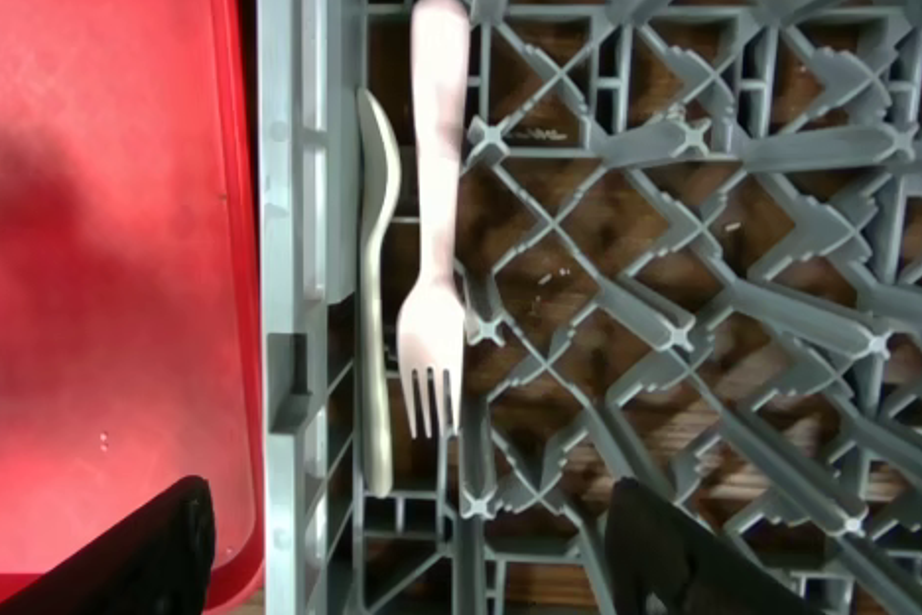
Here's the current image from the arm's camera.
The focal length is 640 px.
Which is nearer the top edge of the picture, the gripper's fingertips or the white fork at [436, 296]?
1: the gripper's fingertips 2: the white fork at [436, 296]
2

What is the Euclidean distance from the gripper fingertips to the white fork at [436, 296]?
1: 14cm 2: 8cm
1

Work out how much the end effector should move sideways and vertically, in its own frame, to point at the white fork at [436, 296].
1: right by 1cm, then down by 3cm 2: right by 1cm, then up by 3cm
1

